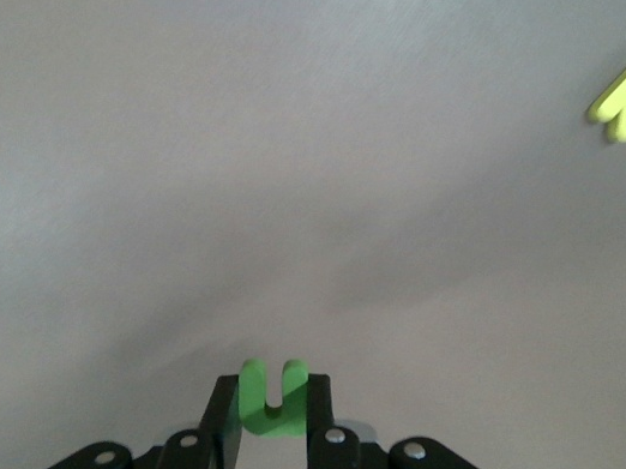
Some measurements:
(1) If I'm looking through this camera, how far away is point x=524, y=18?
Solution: Roughly 0.205 meters.
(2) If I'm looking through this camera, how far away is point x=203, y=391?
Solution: Roughly 0.238 meters.
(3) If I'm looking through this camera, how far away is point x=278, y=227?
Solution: Roughly 0.221 meters.
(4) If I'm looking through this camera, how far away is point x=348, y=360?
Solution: Roughly 0.238 meters.
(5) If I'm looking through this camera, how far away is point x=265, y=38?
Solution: Roughly 0.202 meters.
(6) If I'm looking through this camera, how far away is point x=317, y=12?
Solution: Roughly 0.200 meters.
